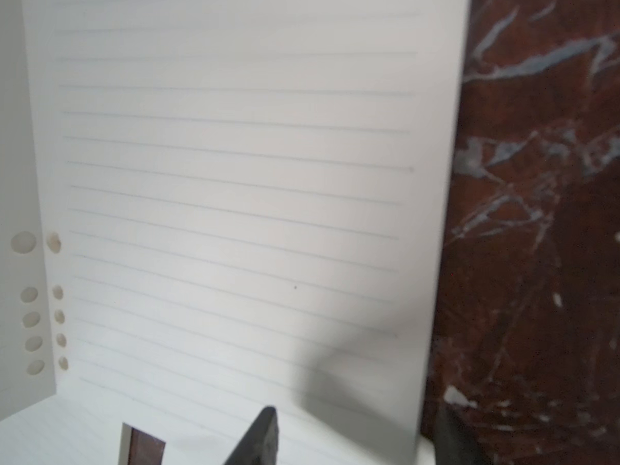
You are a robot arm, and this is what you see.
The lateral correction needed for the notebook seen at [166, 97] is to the left.
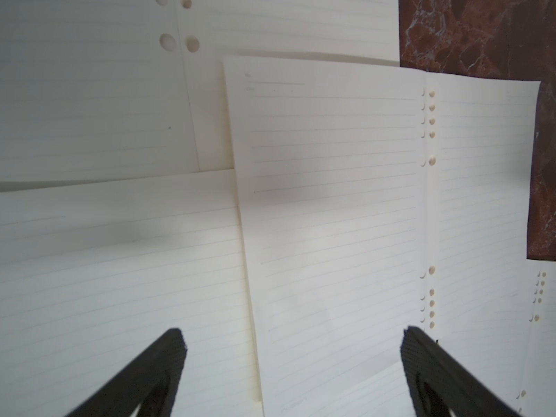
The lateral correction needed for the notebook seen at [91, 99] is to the left.
